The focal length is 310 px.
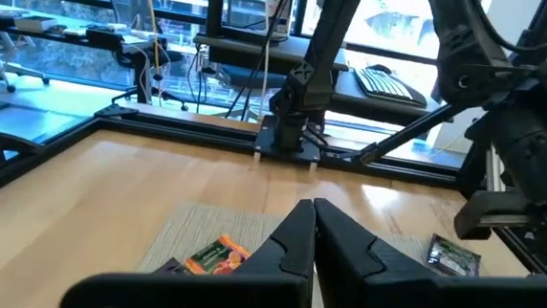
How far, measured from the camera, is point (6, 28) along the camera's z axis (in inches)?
63.29

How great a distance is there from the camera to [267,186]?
511 millimetres

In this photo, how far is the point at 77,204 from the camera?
1.288ft

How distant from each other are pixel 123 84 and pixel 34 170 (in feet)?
10.054

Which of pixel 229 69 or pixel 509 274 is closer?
pixel 509 274

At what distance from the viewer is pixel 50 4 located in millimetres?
2872

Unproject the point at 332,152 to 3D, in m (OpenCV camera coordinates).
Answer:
(0.117, -0.003, 0.615)

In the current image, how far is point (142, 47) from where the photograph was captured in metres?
1.798

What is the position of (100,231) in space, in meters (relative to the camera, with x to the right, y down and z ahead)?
(-0.198, 0.090, 0.355)

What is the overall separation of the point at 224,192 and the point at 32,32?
172.8 centimetres

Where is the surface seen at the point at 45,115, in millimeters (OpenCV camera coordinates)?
(-1796, -305, 2458)

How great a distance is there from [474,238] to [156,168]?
43.9cm

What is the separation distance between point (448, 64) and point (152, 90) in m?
2.004

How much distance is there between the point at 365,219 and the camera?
0.468 metres

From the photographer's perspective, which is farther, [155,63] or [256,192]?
[155,63]

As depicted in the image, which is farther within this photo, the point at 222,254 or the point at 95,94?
the point at 95,94

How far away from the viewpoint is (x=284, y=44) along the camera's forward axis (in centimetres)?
96.9

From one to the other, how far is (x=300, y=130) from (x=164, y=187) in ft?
0.863

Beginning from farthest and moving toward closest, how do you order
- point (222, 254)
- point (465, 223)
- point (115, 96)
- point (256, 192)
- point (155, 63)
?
point (115, 96) > point (155, 63) > point (256, 192) > point (222, 254) > point (465, 223)

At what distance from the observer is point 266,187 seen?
0.507m

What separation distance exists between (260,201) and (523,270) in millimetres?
379

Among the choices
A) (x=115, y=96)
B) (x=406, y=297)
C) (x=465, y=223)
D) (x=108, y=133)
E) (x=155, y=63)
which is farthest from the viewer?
(x=115, y=96)

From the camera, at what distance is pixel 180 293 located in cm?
3.5
